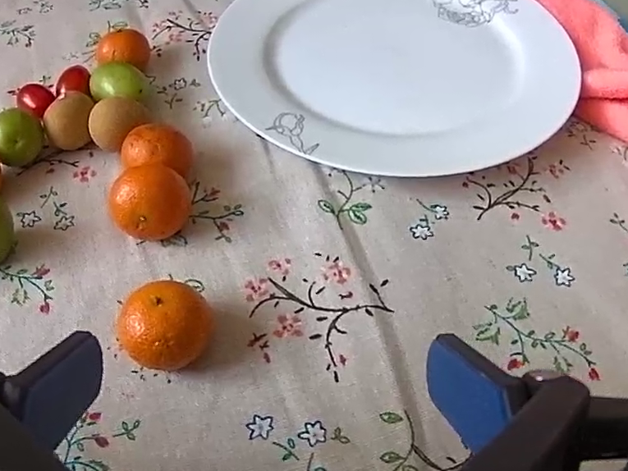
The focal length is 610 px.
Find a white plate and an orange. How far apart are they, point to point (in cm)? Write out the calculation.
White plate: at (362, 62), depth ≈ 32.9 cm
Orange: at (166, 322), depth ≈ 20.6 cm
Gap across the image ≈ 14.6 cm
Depth gap = 32.9 - 20.6 = 12.3 cm
Straight-line distance = √(gap across the image² + depth gap²) = √(14.6² + 12.3²) = 19.1 cm
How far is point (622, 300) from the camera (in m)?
0.231
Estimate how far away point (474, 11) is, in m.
0.352
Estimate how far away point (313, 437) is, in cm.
20.1
